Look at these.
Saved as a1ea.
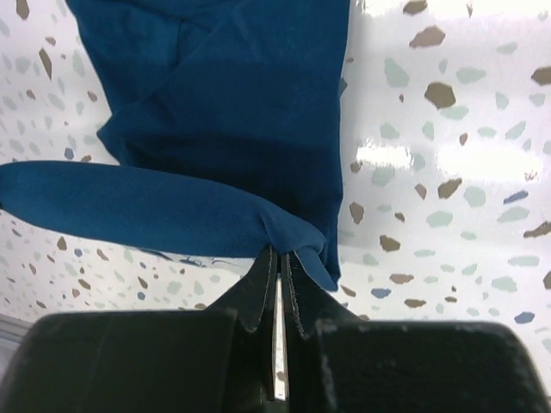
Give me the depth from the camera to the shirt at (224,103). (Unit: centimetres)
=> Around 26.9 cm.
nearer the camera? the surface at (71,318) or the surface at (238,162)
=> The surface at (71,318).
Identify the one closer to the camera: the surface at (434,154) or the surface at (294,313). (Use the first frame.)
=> The surface at (294,313).
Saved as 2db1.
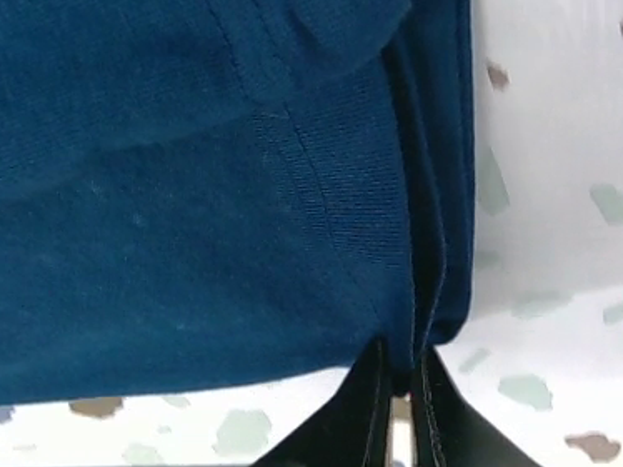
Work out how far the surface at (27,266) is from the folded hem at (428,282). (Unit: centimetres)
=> Around 8.6 cm.
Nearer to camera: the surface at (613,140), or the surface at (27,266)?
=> The surface at (613,140).
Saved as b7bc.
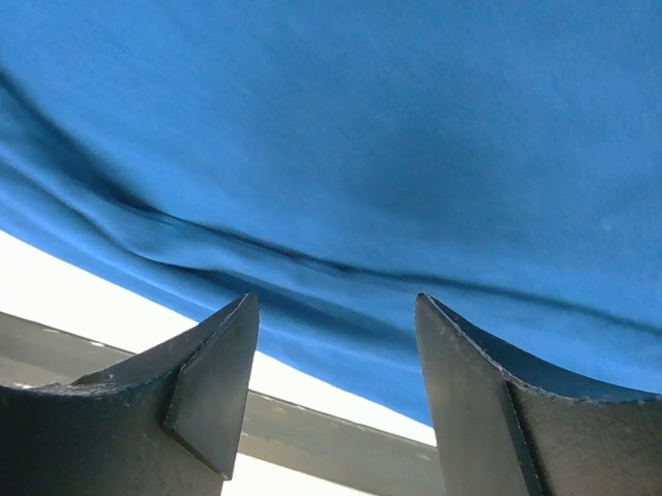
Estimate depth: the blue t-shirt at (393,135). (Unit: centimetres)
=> Around 14.3 cm.
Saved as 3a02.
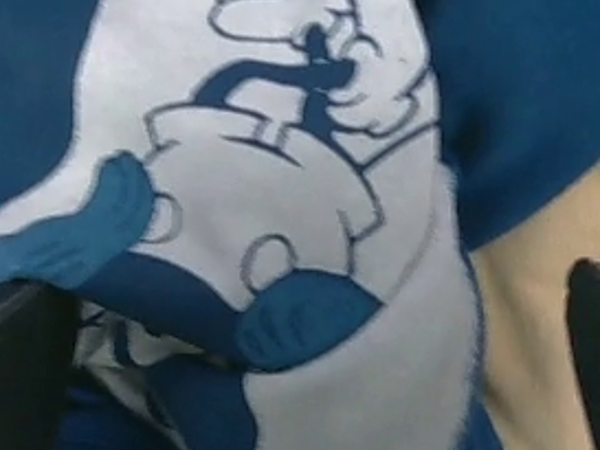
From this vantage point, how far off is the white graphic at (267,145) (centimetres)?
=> Around 13.6 cm.
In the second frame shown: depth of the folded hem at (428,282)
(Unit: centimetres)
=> Around 13.3 cm.
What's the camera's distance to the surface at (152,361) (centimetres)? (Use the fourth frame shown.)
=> Around 14.6 cm.
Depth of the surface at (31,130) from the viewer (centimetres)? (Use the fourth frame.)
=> Around 14.5 cm.
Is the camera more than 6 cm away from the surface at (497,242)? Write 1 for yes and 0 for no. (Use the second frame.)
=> 1
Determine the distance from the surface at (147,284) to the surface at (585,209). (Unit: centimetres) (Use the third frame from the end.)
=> Around 9.4 cm.
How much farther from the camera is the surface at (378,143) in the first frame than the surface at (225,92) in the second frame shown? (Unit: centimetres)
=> 14.1 cm.
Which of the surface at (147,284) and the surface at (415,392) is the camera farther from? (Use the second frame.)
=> The surface at (147,284).
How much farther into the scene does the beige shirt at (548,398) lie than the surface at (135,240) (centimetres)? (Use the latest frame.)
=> Around 5.3 cm.
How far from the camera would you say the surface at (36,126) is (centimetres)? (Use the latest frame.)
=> Around 14.5 cm.
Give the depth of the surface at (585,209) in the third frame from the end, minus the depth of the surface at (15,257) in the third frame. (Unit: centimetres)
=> -11.8 cm.
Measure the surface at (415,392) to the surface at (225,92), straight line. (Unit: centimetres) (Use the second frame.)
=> Around 6.1 cm.
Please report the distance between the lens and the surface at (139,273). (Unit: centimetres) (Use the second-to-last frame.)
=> Around 21.3 cm.
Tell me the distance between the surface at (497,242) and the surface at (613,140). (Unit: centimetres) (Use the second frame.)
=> Around 3.2 cm.
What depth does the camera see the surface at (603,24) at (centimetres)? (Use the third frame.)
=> Around 10.9 cm.
